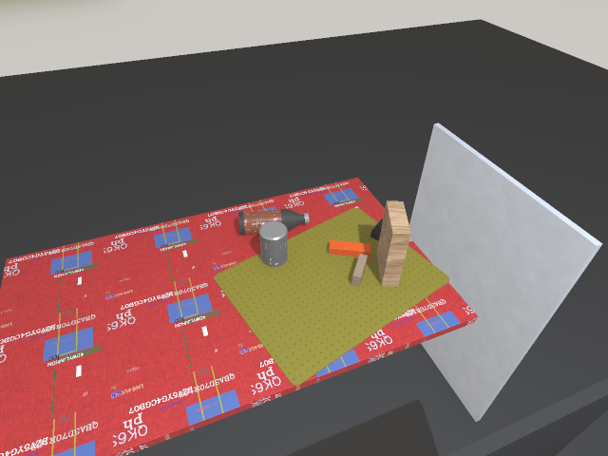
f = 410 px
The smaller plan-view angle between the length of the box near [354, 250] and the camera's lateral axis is 7 degrees.
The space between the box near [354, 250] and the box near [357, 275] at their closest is 2.3 centimeters.
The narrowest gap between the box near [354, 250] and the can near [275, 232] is 11.8 centimeters.
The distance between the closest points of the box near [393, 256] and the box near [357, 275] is 3.5 centimeters.
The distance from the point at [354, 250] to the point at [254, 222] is 30.2 centimeters.
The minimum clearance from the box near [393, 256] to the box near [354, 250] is 2.0 centimeters.
